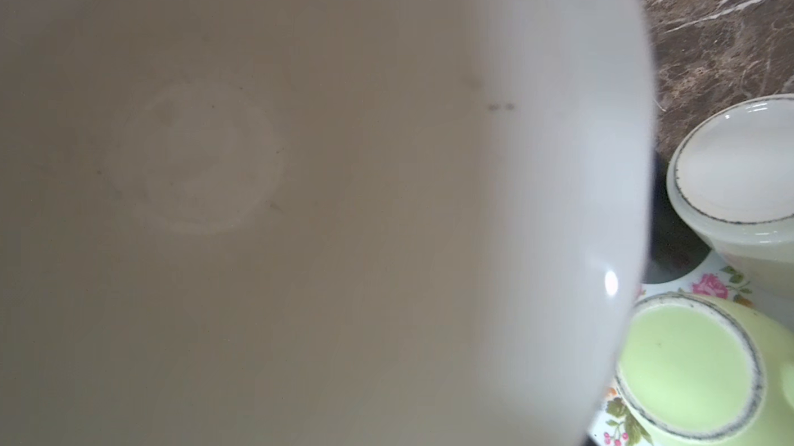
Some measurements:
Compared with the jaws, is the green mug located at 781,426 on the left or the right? Right
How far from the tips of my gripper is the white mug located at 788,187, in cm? 21cm
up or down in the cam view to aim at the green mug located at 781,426 Down
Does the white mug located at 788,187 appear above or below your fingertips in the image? Above
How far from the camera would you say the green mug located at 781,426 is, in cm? 14cm
